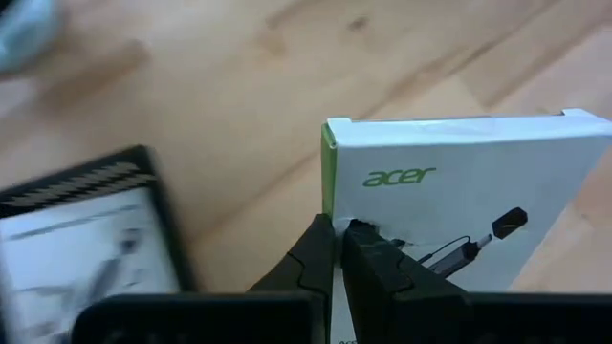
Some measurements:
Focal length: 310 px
> Quick sanity check: the spot at pixel [498, 171] more than 3 inches out from the camera? Reply YES or NO.
YES
> Which one is less deep in the scene, the spot at pixel [501, 235] or the black slotted basket at [87, 240]?
the spot at pixel [501, 235]
> Give the depth of the spot at pixel [275, 90] relative to the camera. [inches] Roughly is fine. Don't use digits.
eleven inches
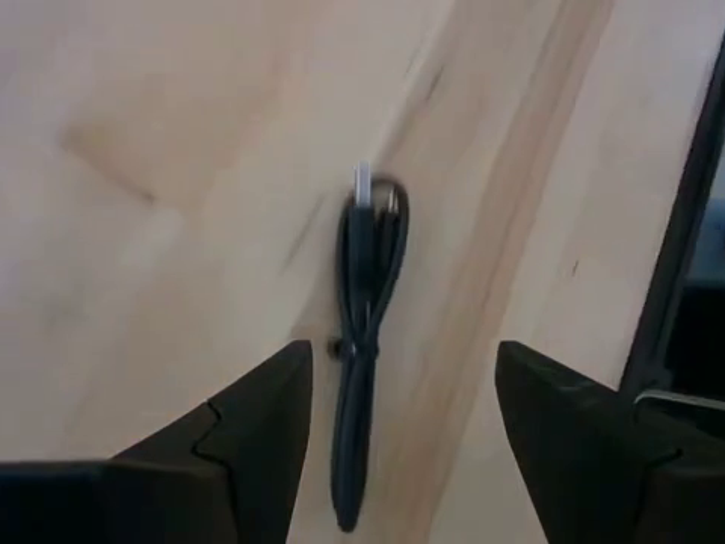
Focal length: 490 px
> Quick sanity check: the spot at pixel [455, 50] more than 3.8 inches out from the camera? Reply YES or NO.
YES
> Which one is less deep in the scene, the spot at pixel [240, 346] or the spot at pixel [426, 70]?
the spot at pixel [240, 346]
> Give the depth of the spot at pixel [14, 71] relative to the camera. [inches] Roughly is fine. Don't use digits.
six inches
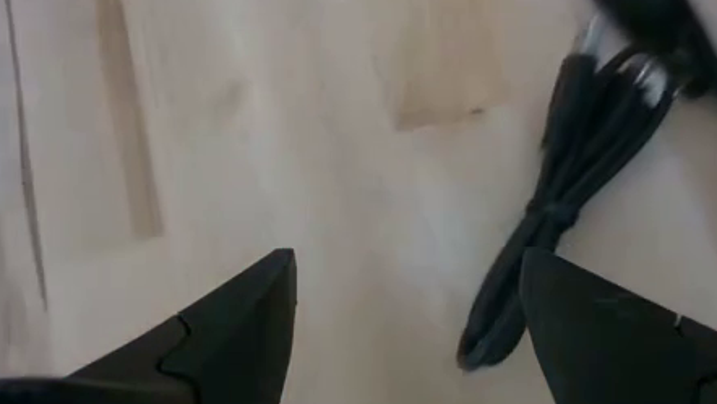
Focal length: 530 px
> Quick sanity check: the spot at pixel [232, 375] more than 1 inch out from the camera? Reply YES or NO.
YES
> Which one is less deep in the scene, the spot at pixel [477, 240] or the spot at pixel [613, 338]?
the spot at pixel [613, 338]
> Give the depth of the spot at pixel [508, 30] relative to the camera. [inches] Roughly is fine. Don't use digits.
eight inches
